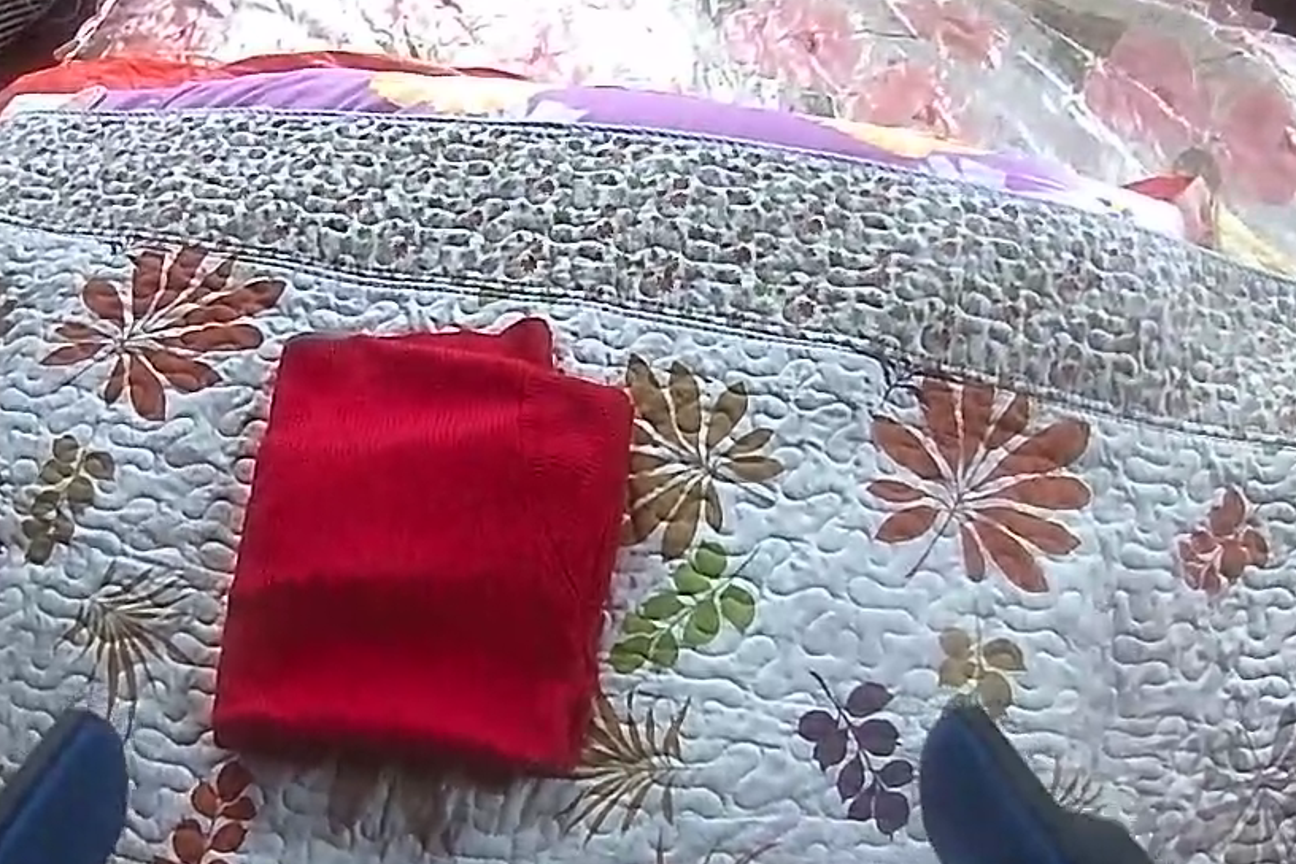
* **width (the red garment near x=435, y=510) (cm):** 23
